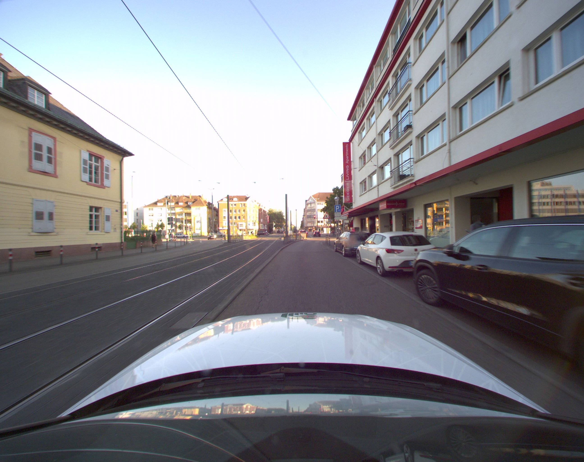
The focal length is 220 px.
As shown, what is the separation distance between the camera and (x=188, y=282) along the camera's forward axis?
6329 millimetres

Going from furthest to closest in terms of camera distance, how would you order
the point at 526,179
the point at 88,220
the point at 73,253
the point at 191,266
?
the point at 88,220
the point at 73,253
the point at 191,266
the point at 526,179

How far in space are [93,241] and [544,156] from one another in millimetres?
25496

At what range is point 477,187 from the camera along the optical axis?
8358mm

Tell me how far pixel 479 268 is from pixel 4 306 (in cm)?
883

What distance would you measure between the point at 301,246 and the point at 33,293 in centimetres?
1726

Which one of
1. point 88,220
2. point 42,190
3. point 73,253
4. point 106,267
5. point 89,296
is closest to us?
point 89,296

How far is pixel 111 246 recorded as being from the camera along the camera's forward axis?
740 inches

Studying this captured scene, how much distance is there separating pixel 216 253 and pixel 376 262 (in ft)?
36.5

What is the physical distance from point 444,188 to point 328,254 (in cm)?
706

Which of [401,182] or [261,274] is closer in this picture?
[261,274]

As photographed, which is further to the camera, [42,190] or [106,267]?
[42,190]

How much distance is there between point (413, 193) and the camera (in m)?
11.8

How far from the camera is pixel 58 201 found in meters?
14.7

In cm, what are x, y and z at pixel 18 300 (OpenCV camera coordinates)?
(-630, 158, 496)

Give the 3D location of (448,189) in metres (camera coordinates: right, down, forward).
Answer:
(6.96, -1.80, 9.95)

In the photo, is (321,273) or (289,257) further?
(289,257)

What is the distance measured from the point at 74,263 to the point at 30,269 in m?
1.96

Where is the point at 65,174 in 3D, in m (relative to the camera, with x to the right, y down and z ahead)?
(-16.03, -3.79, 15.18)

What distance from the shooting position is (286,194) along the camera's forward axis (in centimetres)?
3037

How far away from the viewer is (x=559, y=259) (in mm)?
2314

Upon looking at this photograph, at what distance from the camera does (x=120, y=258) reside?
14.2 metres

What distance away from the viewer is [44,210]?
13764 millimetres
